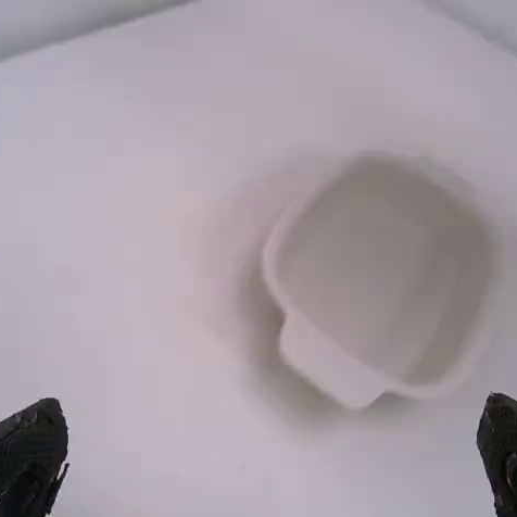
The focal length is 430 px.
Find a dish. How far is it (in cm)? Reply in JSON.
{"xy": [382, 293], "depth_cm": 31.7}
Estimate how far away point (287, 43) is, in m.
0.52
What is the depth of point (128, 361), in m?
0.23
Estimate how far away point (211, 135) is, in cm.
37.1
